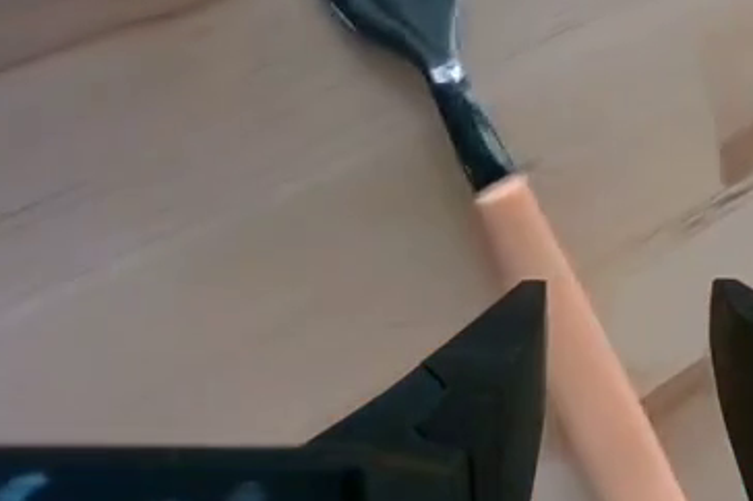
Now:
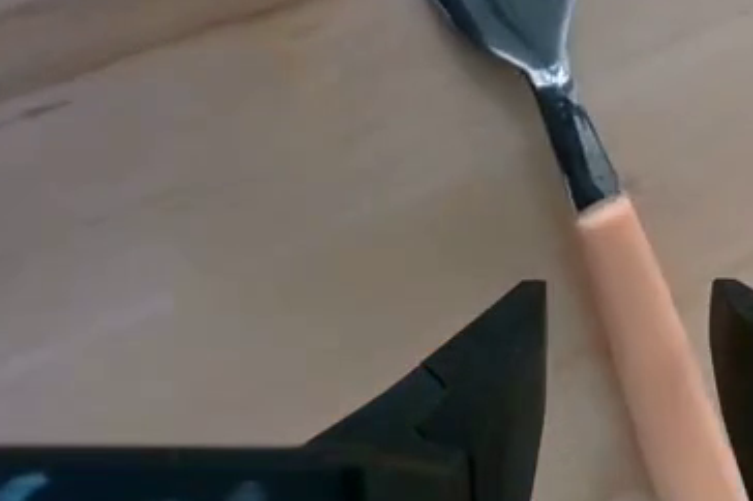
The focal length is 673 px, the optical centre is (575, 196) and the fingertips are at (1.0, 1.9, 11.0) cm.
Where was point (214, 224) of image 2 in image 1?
[133, 210]
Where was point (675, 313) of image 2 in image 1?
[576, 282]
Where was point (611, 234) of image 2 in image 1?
[508, 211]
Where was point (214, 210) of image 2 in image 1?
[132, 196]
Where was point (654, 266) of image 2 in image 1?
[552, 239]
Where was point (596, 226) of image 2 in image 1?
[494, 204]
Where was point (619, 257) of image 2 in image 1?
[518, 232]
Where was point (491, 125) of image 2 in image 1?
[389, 112]
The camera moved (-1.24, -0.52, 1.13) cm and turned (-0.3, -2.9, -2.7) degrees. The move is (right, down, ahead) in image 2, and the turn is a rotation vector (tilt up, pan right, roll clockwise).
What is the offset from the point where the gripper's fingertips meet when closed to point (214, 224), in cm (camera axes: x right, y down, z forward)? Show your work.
In image 1: (133, 210)
Lens distortion: small
With the camera's turn undone = (133, 210) rotated by (0.3, 2.9, 2.7) degrees = (180, 187)
Parallax in y = 187 - 224 = -37 px
Pixels from centre = 187 - 196 = -9 px
Depth = (focal length * move down - pixels from centre * move ahead) / parallax = (673 * (-0.52) - (-9) * 1.13) / (-37) = (-349.96 - (-10.17)) / (-37) = -339.79 / (-37) = 9.2 cm
Right of the camera = (x - centre x) * depth / focal length = (214 - 575) * 9.2 / 673 = -4.9 cm
Down from the camera = (y - centre y) * depth / focal length = (224 - 196) * 9.2 / 673 = 0.4 cm
Offset = (right, down, depth) - fingertips = (-4.9, 0.4, 9.2) - (1.0, 1.9, 11.0) = (-5.9, -1.5, -1.8) cm
Between the fingers? no
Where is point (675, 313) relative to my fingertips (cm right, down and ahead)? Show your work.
In image 1: (576, 282)
Lens distortion: small
With the camera's turn undone = (576, 282) rotated by (0.3, 2.9, 2.7) degrees = (606, 279)
Parallax in x = 606 - 675 = -69 px
Pixels from centre = 606 - 575 = 31 px
Depth = (focal length * move right - pixels from centre * move ahead) / parallax = (673 * (-1.24) - 31 * 1.13) / (-69) = (-834.52 - 35.03) / (-69) = -869.55 / (-69) = 12.6 cm
Right of the camera = (x - centre x) * depth / focal length = (675 - 575) * 12.6 / 673 = 1.9 cm
Down from the camera = (y - centre y) * depth / focal length = (313 - 196) * 12.6 / 673 = 2.2 cm
Offset = (right, down, depth) - fingertips = (1.9, 2.2, 12.6) - (1.0, 1.9, 11.0) = (0.9, 0.3, 1.6) cm
Between the fingers? maybe
